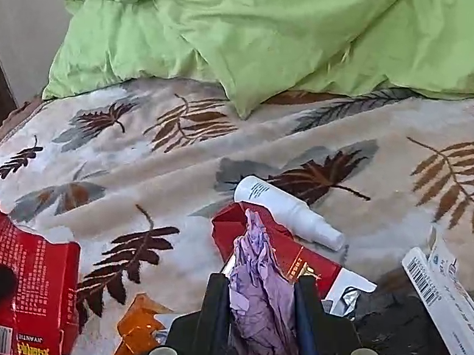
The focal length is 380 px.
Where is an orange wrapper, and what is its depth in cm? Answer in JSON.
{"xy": [136, 329], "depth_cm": 17.8}
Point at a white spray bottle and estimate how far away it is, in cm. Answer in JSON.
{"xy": [289, 210], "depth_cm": 28.6}
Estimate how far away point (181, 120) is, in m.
0.483
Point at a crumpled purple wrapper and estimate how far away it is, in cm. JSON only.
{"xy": [261, 314], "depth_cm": 10.7}
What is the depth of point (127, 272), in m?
0.281
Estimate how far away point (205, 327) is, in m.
0.092
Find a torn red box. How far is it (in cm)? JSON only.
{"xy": [32, 296], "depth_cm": 18.3}
